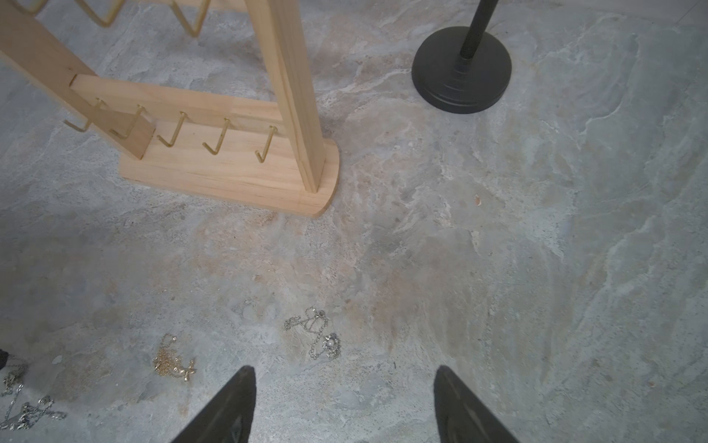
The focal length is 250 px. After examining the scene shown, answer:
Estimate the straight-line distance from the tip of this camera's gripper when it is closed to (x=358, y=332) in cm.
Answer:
14.7

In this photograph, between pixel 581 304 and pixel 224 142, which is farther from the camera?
pixel 224 142

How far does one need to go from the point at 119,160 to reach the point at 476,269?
1.353 ft

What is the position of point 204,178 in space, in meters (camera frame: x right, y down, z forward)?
(-0.156, -0.059, 0.278)

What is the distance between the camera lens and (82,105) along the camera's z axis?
22.1 centimetres

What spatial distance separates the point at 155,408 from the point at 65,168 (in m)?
0.296

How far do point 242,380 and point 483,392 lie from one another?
8.76 inches

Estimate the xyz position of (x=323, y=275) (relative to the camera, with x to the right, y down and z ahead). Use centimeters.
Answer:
(-2.0, 3.9, 25.5)

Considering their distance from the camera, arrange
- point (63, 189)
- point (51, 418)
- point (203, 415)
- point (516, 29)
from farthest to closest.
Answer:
1. point (516, 29)
2. point (63, 189)
3. point (51, 418)
4. point (203, 415)

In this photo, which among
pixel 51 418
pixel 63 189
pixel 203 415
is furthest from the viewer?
pixel 63 189

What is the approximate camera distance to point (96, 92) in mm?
211

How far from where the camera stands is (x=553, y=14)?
1.114ft

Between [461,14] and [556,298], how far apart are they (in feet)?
1.202

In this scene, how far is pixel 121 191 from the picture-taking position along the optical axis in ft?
0.966

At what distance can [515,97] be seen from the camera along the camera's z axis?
12.03 inches

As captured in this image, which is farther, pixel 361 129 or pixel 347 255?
pixel 361 129

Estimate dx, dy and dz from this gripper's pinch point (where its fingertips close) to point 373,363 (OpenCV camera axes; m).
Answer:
(0.027, 0.060, 0.133)

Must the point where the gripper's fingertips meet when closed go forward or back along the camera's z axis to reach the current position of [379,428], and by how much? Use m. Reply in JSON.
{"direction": "forward", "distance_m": 0.119}

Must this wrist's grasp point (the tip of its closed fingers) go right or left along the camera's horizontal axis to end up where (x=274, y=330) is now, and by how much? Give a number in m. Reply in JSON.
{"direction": "left", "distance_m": 0.067}

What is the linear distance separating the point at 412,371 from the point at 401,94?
0.973 ft

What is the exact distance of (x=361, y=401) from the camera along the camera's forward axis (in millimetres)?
220

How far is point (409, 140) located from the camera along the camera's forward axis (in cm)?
29.6

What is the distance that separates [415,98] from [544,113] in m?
0.152

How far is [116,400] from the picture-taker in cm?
23.0

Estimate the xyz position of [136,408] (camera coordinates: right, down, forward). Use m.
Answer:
(-0.190, 0.148, 0.227)

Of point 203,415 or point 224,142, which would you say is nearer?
point 203,415

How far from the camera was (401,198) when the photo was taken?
27.5 cm
